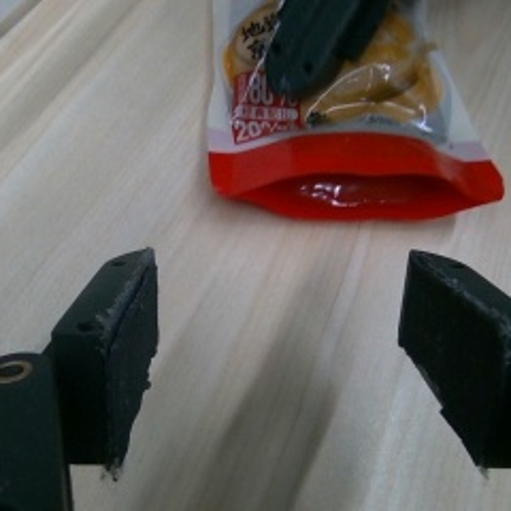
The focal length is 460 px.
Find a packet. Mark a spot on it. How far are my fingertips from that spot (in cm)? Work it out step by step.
Where the fingertips would meet: at (280, 286), depth ≈ 11.4 cm
Packet: at (365, 152), depth ≈ 13.9 cm
Ahead = object depth - fingertip depth = 13.9 - 11.4 = 2.5 cm
Right of the fingertips ≈ 2.8 cm
Down from the fingertips ≈ -3.9 cm
Distance = √(ahead² + right² + down²) = √(2.5² + 2.8² + (-3.9)²) = 5.4 cm
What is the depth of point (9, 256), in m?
0.13
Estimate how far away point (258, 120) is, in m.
0.15
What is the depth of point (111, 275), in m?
0.09
